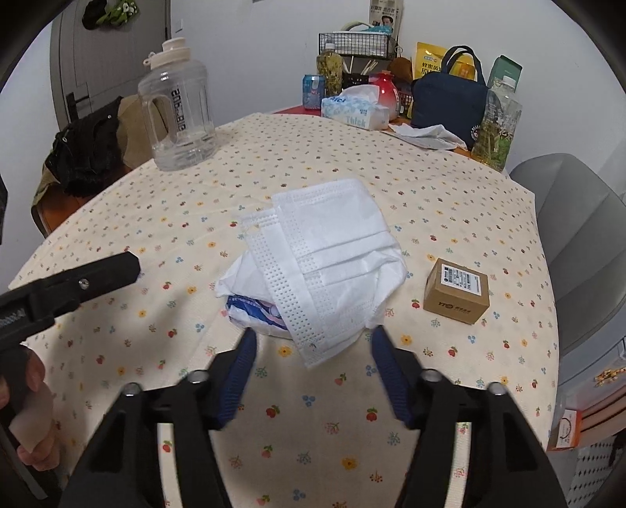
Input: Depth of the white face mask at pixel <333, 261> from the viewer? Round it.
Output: 5 inches
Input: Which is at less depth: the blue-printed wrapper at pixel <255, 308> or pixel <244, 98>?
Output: the blue-printed wrapper at pixel <255, 308>
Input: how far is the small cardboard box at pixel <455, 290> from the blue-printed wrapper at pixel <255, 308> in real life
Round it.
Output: 5 inches
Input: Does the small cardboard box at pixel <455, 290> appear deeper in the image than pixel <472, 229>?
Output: no
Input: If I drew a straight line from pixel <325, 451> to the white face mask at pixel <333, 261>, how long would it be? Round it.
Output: 4 inches
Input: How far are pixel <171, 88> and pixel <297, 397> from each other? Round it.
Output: 16 inches
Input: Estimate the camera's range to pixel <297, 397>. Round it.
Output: 5 inches
